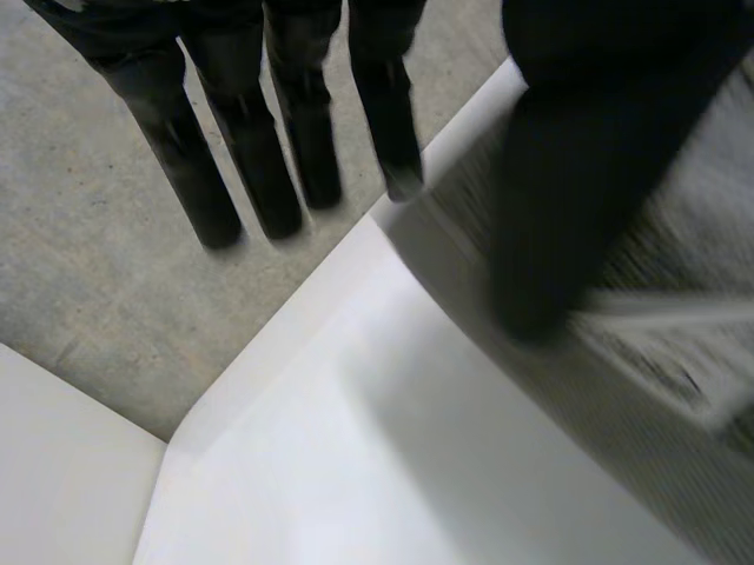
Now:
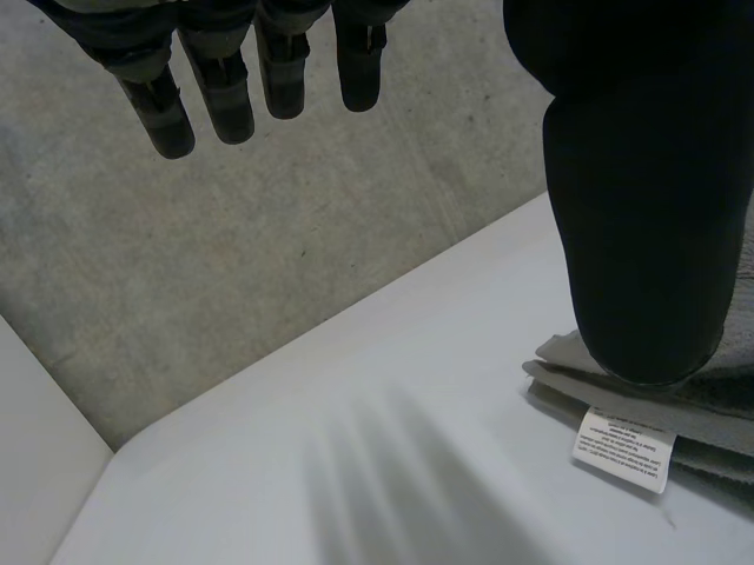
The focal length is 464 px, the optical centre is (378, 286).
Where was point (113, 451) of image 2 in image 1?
[165, 441]
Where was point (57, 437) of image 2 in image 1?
[86, 443]
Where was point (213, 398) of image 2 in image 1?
[260, 344]
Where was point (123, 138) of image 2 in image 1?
[21, 39]
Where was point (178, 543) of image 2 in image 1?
[277, 533]
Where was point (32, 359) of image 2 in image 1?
[25, 362]
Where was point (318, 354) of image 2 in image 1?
[374, 244]
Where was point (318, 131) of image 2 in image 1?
out of view
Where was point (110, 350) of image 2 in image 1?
[116, 326]
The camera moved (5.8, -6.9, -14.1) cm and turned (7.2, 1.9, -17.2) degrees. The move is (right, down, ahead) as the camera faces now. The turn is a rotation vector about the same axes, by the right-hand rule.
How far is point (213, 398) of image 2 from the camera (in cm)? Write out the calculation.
Same point in image 1: (260, 344)
Lens distortion: small
Corrected for the turn = (260, 344) rotated by (-7.2, -1.9, 17.2) degrees = (220, 363)
Parallax in y = 363 - 398 = -35 px
Pixels from centre = 363 - 286 = 77 px
Depth = (focal length · move down - pixels from centre · move ahead) / parallax = (464 · (-6.9) - 77 · (-14.1)) / (-35) = (-3201.6 - (-1085.7)) / (-35) = -2115.9 / (-35) = 60.5 cm
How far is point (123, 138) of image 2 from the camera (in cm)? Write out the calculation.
Same point in image 1: (21, 39)
Lens distortion: small
Corrected for the turn = (21, 39) rotated by (-7.2, -1.9, 17.2) degrees = (99, 14)
Parallax in y = 14 - 138 = -124 px
Pixels from centre = 14 - 286 = -272 px
Depth = (focal length · move down - pixels from centre · move ahead) / parallax = (464 · (-6.9) - (-272) · (-14.1)) / (-124) = (-3201.6 - 3835.2) / (-124) = -7036.8 / (-124) = 56.7 cm
